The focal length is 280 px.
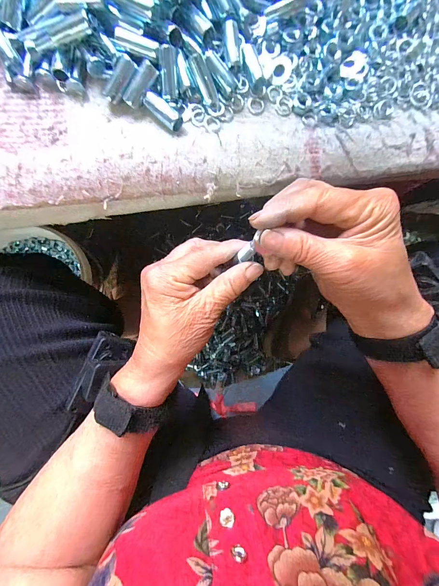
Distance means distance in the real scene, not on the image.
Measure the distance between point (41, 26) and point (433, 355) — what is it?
1.201ft

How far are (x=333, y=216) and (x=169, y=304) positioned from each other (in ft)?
0.39

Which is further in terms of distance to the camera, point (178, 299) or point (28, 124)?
point (28, 124)

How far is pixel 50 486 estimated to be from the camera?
8.25 inches

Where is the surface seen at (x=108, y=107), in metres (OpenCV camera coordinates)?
(-0.091, -0.152, 0.229)

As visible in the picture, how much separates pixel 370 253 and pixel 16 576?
0.32 meters

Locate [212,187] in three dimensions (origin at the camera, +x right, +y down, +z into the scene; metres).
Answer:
(-0.006, -0.086, 0.225)

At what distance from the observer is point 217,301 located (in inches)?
8.01

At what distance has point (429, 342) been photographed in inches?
7.11

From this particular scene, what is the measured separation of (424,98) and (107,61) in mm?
278

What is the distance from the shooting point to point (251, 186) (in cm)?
24.1

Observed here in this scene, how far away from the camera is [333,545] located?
0.18m

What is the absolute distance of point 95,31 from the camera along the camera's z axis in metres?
0.21

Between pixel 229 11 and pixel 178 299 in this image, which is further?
pixel 229 11

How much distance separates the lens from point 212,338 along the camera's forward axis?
24.98 inches

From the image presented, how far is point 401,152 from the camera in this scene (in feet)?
0.82

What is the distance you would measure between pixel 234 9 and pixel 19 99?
0.611ft

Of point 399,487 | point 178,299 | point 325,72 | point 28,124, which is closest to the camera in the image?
point 178,299

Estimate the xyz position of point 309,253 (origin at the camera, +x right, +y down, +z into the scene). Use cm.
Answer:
(5.6, -2.5, 17.1)

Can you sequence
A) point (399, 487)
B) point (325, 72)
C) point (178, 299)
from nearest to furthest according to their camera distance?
point (178, 299) < point (325, 72) < point (399, 487)

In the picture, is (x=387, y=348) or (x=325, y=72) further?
(x=325, y=72)

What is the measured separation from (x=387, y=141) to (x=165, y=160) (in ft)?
0.65

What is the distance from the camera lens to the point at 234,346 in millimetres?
649
